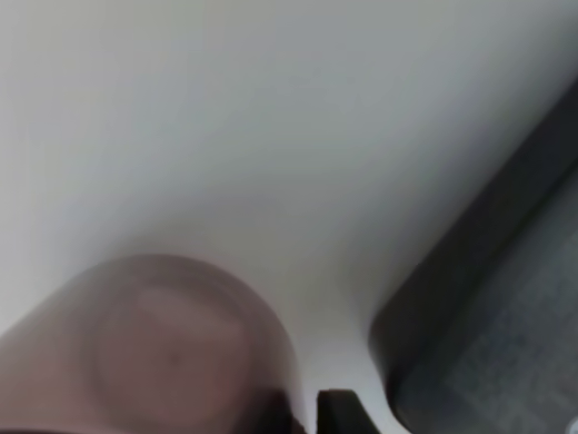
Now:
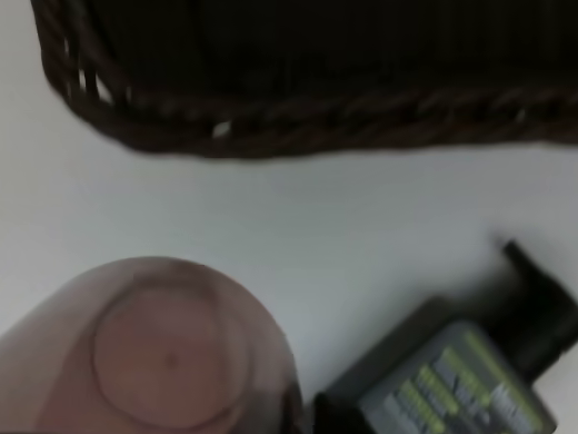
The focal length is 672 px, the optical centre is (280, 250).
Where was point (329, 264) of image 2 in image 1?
[435, 11]
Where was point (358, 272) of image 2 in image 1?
[492, 14]
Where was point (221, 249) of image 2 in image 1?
[230, 26]
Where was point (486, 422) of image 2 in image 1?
out of view
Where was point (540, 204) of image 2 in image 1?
out of view
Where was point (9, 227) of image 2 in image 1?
out of view
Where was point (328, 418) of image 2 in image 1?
on the gripper
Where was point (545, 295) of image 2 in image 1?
out of view
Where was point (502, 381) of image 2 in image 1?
out of view
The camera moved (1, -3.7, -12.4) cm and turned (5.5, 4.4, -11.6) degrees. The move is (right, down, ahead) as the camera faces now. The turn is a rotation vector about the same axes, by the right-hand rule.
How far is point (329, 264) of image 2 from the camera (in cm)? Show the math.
In image 1: (435, 11)
Lens distortion: small
Corrected for the turn = (435, 11) rotated by (-5.5, -4.4, 11.6) degrees = (415, 113)
Disparity in y = 113 − 264 = -151 px
Pixels from centre = 113 − 250 = -137 px
Depth = (focal length × move down − pixels from centre × move ahead) / disparity = (672 × (-3.7) − (-137) × (-12.4)) / (-151) = (-2486.4 − 1698.8) / (-151) = -4185.2 / (-151) = 27.7 cm
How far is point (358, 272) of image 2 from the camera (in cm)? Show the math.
In image 1: (492, 14)
Lens distortion: small
Corrected for the turn = (492, 14) rotated by (-5.5, -4.4, 11.6) degrees = (467, 128)
Disparity in y = 128 − 272 = -144 px
Pixels from centre = 128 − 250 = -122 px
Depth = (focal length × move down − pixels from centre × move ahead) / disparity = (672 × (-3.7) − (-122) × (-12.4)) / (-144) = (-2486.4 − 1512.8) / (-144) = -3999.2 / (-144) = 27.8 cm
